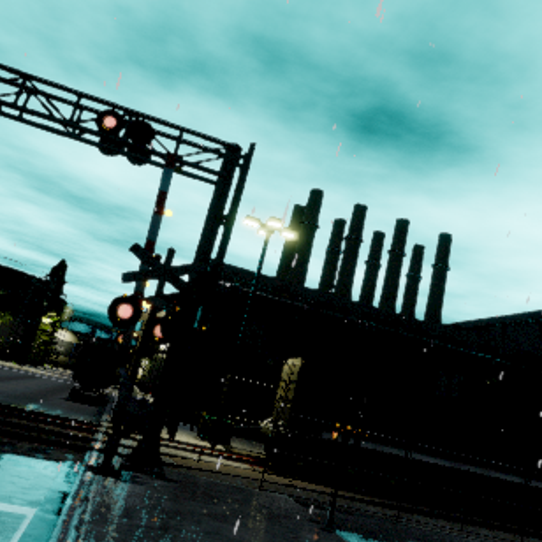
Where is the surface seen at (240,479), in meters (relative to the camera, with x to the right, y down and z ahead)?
(-0.78, 5.73, 15.89)

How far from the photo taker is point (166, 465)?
15804 millimetres

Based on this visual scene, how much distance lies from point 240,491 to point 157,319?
15.6 feet

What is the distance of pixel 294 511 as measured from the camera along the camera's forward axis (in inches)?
526

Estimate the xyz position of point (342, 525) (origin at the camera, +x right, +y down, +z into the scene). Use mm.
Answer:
(1825, 6281, 14181)

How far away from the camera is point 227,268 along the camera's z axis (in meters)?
38.9

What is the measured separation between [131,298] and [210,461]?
7454mm

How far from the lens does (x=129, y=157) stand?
15.8 m

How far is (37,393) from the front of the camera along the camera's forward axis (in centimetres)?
3611

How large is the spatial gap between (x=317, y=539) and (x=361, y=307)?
30.6 m

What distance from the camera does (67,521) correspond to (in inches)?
322

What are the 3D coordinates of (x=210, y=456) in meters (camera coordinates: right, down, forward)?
(-2.06, 6.56, 20.46)

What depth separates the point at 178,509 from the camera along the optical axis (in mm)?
10712

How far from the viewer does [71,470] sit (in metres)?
13.2

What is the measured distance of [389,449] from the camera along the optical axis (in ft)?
71.6
